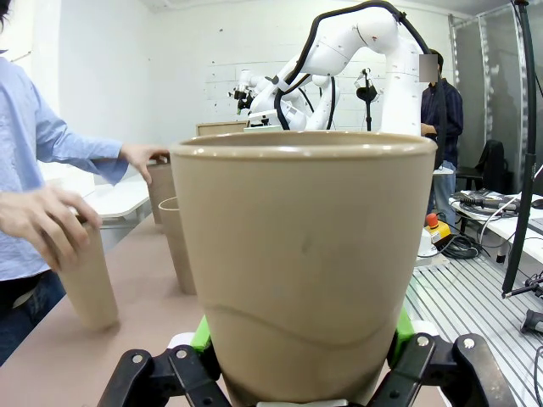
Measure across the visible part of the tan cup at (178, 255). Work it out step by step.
True span ≈ 16.8 cm
Endpoints: (166, 199), (187, 293)
Apparent span = sqrt((187 - 166)^2 + (293 - 199)^2) = 96 px
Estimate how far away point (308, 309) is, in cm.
7.6
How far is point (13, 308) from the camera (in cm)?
47.3
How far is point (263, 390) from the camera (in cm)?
9.1
